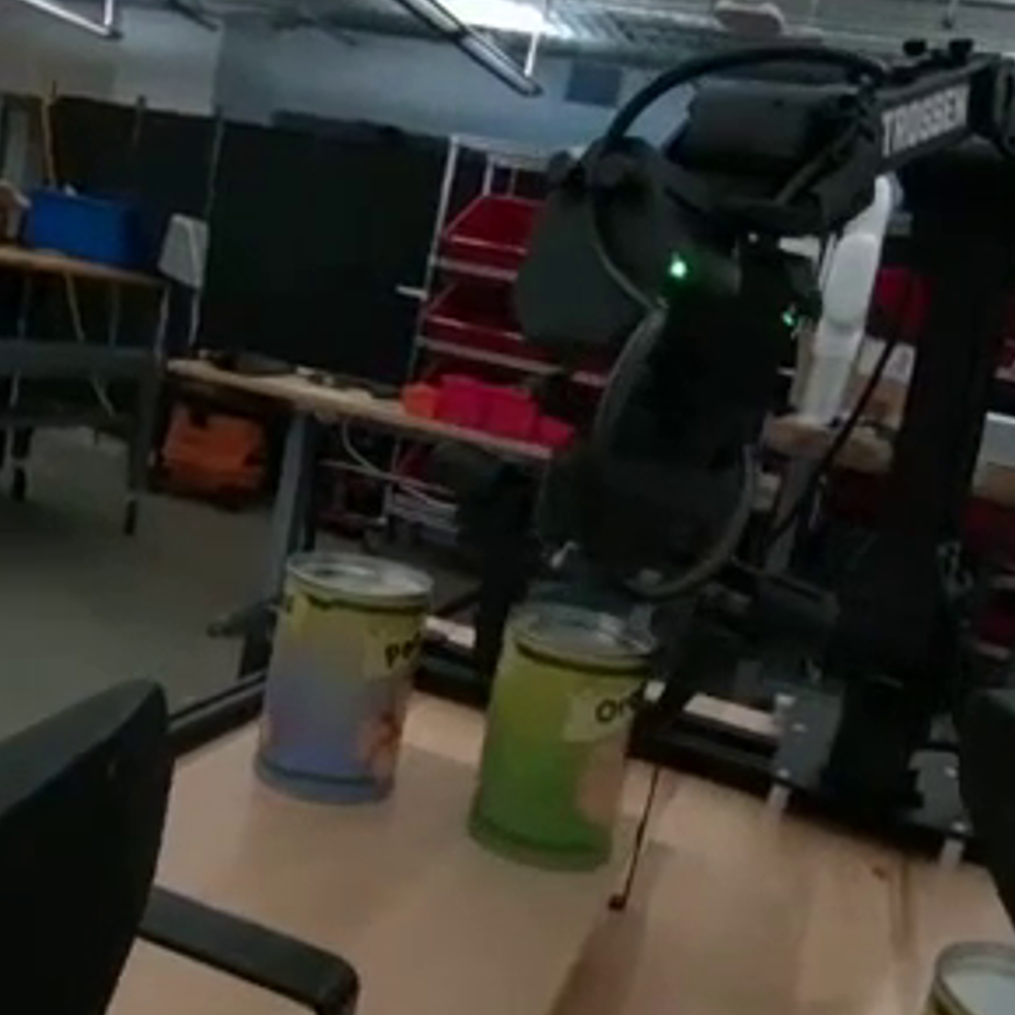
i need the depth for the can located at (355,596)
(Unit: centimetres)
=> ~48.8 cm
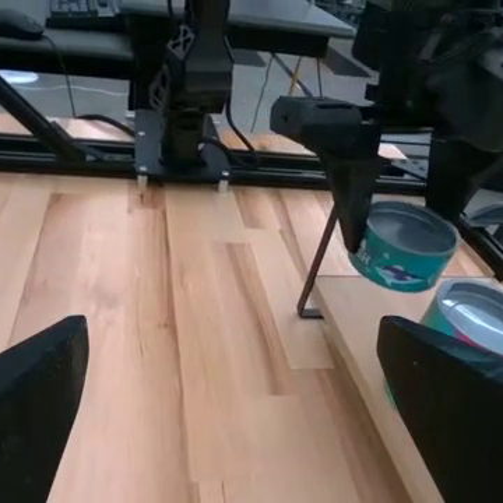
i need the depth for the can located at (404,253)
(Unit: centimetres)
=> ~28.7 cm
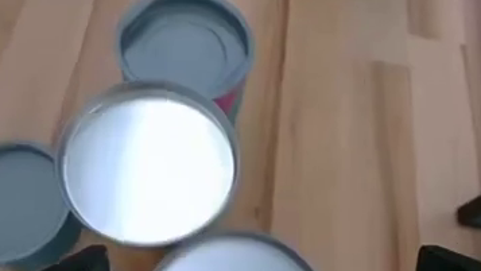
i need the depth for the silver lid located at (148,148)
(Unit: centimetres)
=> ~16.6 cm
